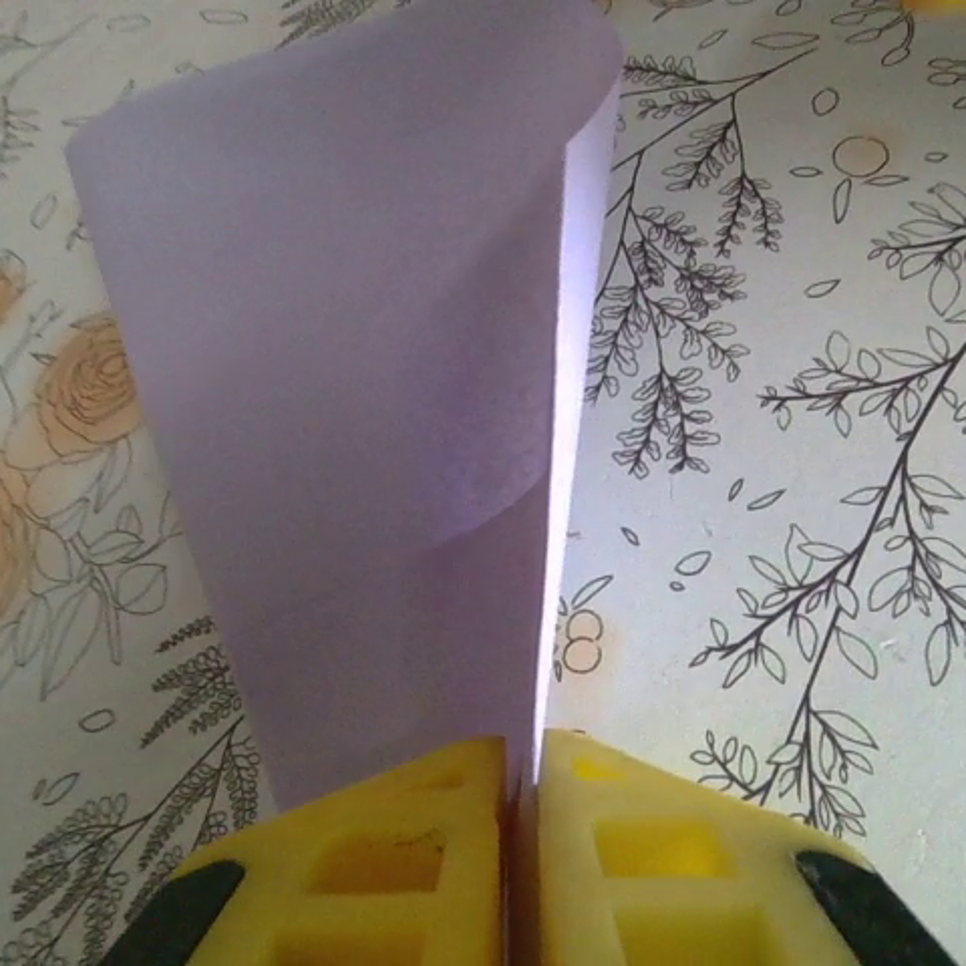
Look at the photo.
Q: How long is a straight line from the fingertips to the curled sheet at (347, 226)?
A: About 98 millimetres
